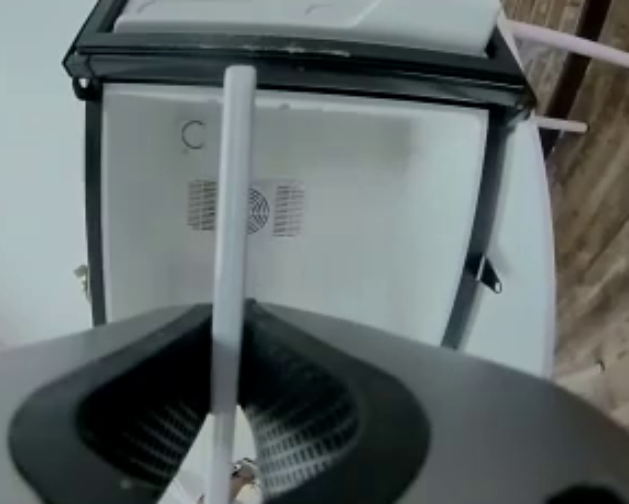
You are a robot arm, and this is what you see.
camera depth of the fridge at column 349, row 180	55 cm
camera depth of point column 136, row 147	36 cm
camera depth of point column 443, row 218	42 cm
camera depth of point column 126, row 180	35 cm
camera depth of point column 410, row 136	49 cm
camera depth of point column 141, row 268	44 cm
